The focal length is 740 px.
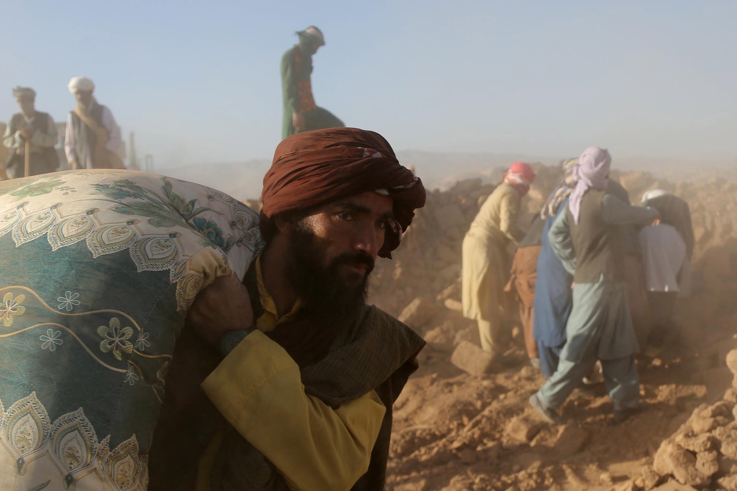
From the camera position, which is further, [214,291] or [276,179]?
[276,179]

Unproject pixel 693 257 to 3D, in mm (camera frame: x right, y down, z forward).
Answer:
(4085, 143, 9059)

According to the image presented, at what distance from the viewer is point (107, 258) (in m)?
1.42

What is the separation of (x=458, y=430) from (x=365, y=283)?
510cm

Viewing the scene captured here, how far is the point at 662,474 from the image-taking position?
455 centimetres

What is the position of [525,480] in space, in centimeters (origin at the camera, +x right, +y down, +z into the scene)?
(119, 177, 540)

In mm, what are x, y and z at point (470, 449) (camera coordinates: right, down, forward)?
(856, 1712, 6075)

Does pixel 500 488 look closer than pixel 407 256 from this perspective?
Yes

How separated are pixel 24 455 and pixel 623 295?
526 centimetres

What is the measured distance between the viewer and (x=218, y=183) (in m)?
41.4

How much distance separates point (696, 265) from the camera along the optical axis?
337 inches

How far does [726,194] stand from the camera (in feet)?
34.4

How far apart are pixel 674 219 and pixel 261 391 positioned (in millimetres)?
6906

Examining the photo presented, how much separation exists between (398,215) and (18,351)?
918 mm

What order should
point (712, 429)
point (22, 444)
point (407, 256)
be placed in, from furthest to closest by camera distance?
point (407, 256)
point (712, 429)
point (22, 444)

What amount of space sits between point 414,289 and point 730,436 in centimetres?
621

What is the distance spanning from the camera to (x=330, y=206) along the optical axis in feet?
5.65

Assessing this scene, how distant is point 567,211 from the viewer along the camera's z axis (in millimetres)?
6120

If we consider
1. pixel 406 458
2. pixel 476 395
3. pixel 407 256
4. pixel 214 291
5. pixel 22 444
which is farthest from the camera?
pixel 407 256

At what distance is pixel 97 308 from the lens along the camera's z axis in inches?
54.2

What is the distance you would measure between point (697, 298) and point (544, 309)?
7.30 ft

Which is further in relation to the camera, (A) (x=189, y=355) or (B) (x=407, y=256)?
(B) (x=407, y=256)

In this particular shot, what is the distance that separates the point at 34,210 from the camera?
4.93 ft
